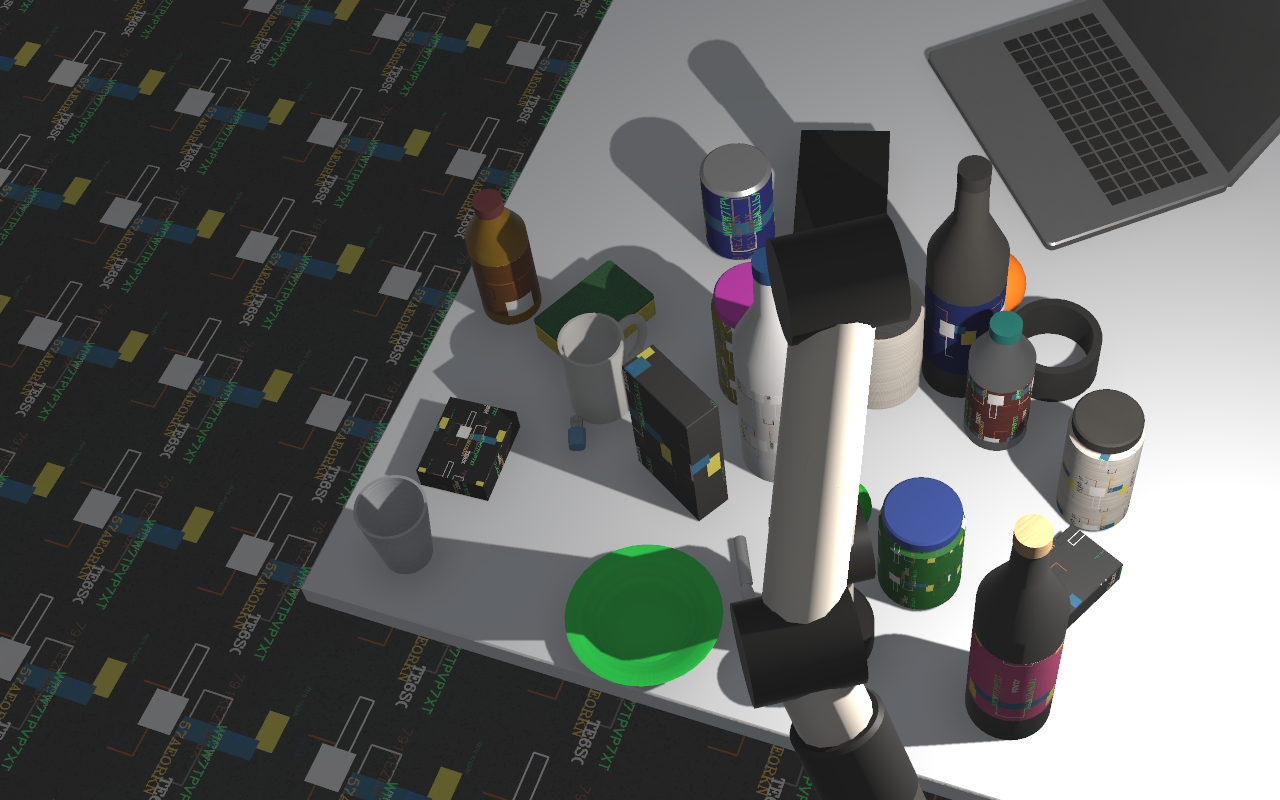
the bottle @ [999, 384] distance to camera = 1.72m
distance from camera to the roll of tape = 1.87m
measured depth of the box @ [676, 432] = 1.70m
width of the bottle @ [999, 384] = 0.06m
